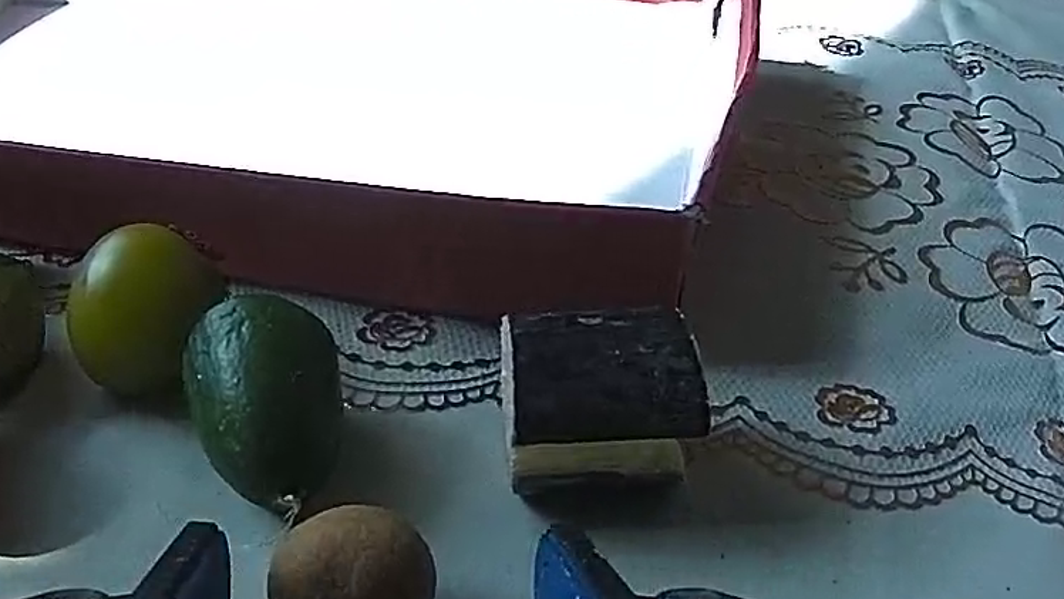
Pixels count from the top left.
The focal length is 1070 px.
Q1. How wide do my fingers need to spread to hold the avocado located at 261,356? Round it. Write numbers in words.
A1. three centimetres

Q2. At what distance from the camera does the red-walled tray appear? Round it. Write numbers in words.
A2. thirty-two centimetres

